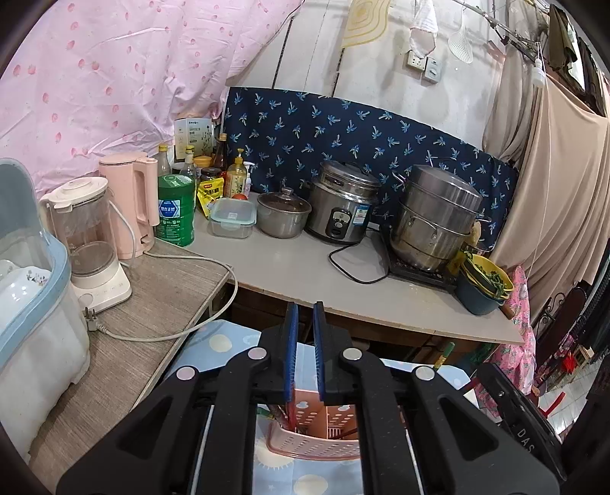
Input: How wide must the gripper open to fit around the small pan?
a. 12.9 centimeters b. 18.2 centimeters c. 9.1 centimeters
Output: b
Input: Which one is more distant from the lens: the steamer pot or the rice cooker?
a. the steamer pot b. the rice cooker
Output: b
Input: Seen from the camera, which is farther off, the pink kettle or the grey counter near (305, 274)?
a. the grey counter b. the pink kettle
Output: a
